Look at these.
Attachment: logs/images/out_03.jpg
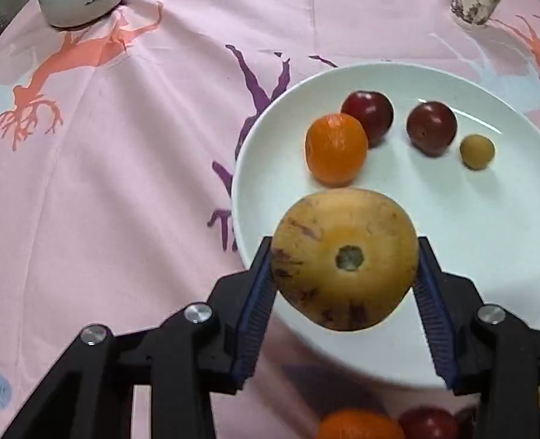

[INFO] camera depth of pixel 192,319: 3.4in
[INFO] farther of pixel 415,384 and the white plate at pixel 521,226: The white plate at pixel 521,226
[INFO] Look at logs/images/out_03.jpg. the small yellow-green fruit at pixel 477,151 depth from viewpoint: 9.5in
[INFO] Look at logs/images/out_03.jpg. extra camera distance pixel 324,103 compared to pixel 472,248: 1.8in
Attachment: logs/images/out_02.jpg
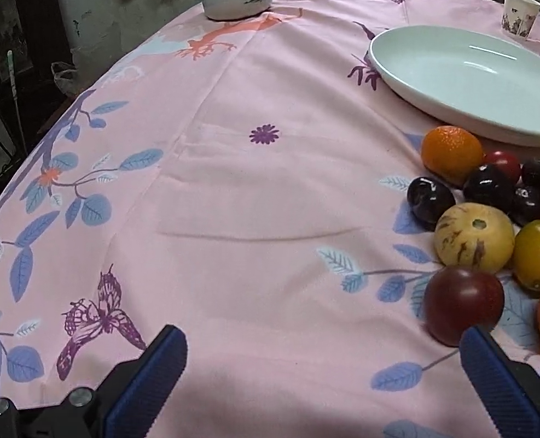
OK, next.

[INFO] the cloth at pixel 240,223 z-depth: 8.5in
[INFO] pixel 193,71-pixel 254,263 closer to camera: Pixel 254,263
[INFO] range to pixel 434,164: 7.9in
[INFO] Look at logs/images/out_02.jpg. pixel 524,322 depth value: 5.4in
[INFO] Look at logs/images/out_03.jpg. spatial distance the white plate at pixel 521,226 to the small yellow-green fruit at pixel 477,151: 2.8in
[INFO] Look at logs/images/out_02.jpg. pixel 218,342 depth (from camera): 6.4in
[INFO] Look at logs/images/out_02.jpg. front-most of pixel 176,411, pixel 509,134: Pixel 176,411
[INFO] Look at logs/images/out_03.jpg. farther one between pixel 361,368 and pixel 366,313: Pixel 361,368
